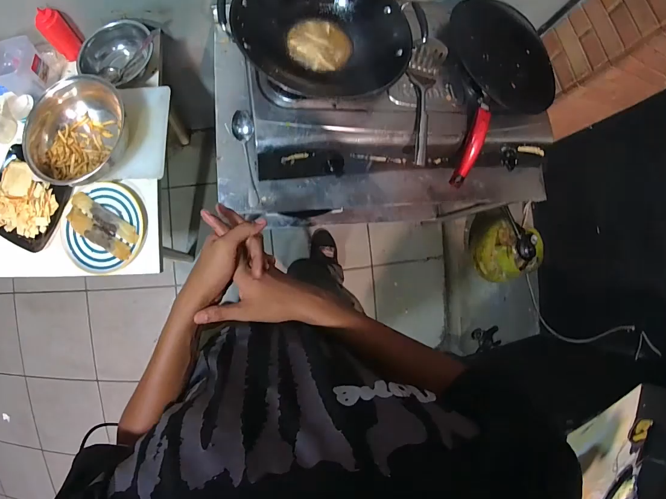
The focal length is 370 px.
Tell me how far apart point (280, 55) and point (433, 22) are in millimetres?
411

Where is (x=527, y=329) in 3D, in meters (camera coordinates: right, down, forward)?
(0.965, 0.389, 1.597)

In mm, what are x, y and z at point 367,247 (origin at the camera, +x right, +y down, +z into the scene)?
(146, -8, 1579)

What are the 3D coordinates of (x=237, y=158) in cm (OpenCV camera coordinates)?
(-19.1, -18.7, 72.0)

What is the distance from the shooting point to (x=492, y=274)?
1413 millimetres

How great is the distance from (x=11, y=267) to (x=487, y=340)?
5.628 feet

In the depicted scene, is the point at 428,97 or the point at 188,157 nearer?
the point at 428,97

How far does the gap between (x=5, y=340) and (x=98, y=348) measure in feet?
1.78

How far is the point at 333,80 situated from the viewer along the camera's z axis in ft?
1.95

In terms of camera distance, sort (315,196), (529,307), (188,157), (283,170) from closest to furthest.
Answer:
1. (283,170)
2. (315,196)
3. (188,157)
4. (529,307)

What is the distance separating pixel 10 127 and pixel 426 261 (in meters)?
1.63

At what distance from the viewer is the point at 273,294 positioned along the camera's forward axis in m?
0.42

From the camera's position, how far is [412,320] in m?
1.58

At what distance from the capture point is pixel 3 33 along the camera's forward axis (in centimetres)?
53.8

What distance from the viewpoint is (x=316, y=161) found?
67.5 centimetres

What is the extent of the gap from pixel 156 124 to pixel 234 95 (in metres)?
0.18

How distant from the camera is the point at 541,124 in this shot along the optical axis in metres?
0.74

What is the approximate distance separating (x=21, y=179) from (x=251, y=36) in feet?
1.99

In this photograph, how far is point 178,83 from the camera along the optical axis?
1275 mm

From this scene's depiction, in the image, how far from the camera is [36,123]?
0.51m

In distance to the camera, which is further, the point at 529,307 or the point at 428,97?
the point at 529,307

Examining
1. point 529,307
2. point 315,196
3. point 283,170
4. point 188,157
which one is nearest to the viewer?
point 283,170
